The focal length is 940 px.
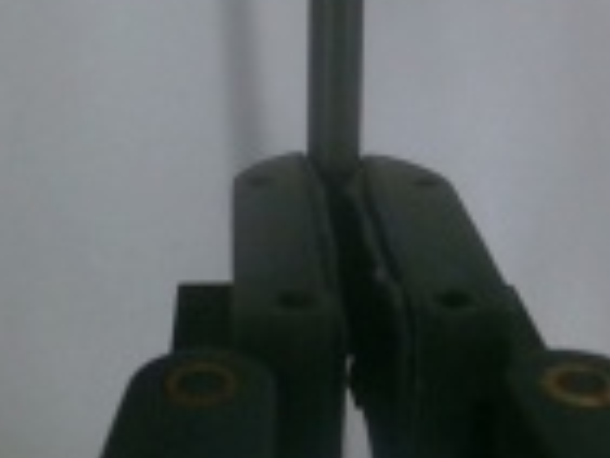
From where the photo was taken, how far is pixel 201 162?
0.565ft

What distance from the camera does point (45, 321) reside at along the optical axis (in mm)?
169

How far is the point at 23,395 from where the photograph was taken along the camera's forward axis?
167 mm

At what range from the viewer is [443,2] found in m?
0.175

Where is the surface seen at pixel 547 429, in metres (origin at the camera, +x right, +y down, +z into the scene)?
(0.016, 0.014, 0.065)

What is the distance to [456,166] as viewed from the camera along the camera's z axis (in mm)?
170

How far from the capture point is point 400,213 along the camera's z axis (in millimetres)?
92

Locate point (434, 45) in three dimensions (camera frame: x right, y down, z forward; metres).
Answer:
(0.024, -0.034, 0.173)

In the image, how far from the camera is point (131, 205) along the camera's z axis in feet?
0.563

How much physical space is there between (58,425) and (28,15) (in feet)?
0.258

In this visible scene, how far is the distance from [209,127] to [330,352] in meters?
0.103

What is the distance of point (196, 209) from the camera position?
0.171 m

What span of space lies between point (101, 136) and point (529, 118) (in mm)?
78

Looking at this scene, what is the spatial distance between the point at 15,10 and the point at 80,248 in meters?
0.050

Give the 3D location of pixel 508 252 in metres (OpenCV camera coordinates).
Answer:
(0.035, 0.004, 0.166)

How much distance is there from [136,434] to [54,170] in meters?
0.118

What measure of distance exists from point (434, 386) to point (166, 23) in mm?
120

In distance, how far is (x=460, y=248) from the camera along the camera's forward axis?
0.085m
